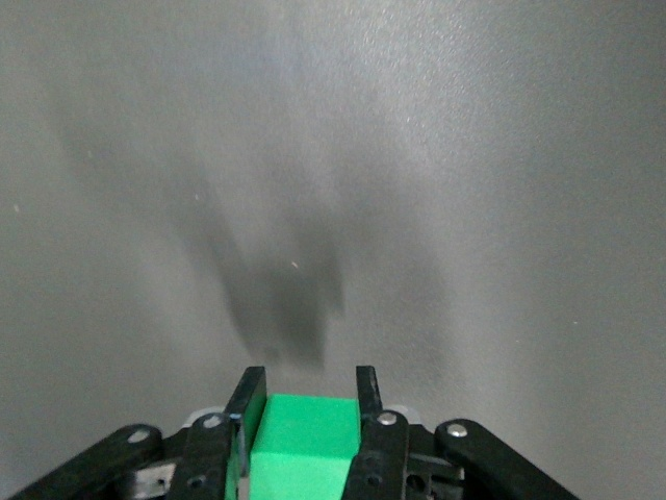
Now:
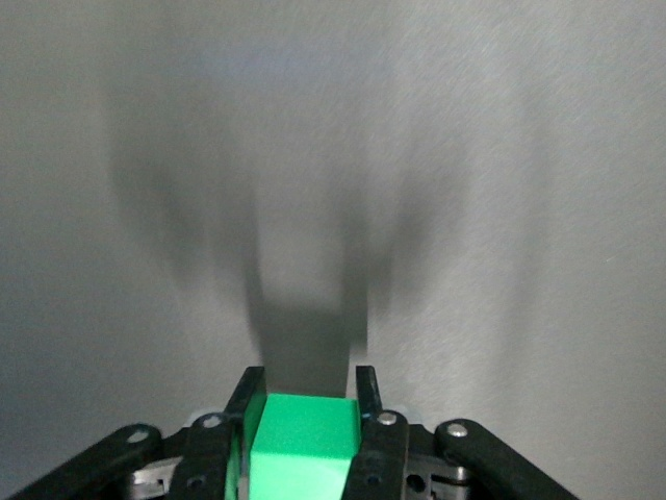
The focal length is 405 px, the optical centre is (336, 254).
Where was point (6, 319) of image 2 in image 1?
out of view
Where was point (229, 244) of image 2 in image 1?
out of view
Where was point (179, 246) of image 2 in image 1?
out of view
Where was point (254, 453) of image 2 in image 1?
moved
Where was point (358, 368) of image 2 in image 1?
on the gripper
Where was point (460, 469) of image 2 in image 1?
on the gripper
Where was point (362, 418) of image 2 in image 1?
on the gripper
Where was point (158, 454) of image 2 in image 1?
on the gripper
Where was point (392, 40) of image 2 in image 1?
hidden
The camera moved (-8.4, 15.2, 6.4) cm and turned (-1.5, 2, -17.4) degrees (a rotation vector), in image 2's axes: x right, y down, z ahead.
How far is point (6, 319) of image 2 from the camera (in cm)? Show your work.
Same point in image 1: out of view, so can't triangulate
Estimated depth ≈ 18.7 cm
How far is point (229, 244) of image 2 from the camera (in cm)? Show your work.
Same point in image 1: out of view, so can't triangulate
Estimated depth ≈ 16.7 cm
